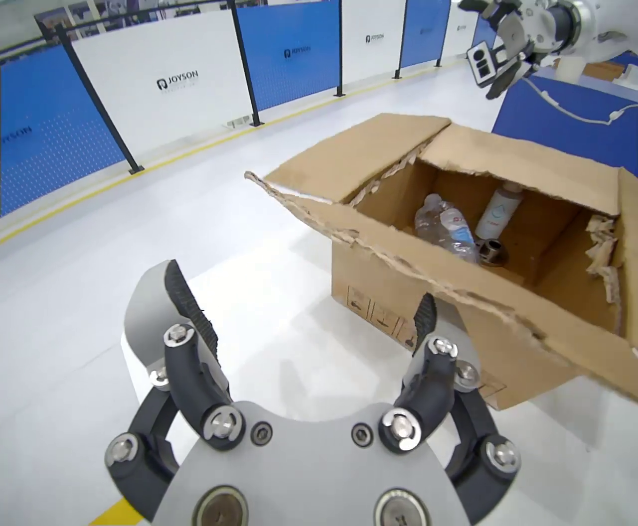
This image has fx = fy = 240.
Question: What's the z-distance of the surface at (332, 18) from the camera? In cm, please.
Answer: 265.1 centimetres

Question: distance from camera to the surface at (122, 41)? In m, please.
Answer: 1.664 metres

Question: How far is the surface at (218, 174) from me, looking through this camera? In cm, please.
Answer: 202.2 centimetres

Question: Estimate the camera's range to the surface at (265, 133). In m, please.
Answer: 2.557 metres

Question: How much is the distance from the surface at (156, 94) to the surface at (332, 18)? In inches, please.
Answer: 88.8 inches

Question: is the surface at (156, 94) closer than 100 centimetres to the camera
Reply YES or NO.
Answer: NO

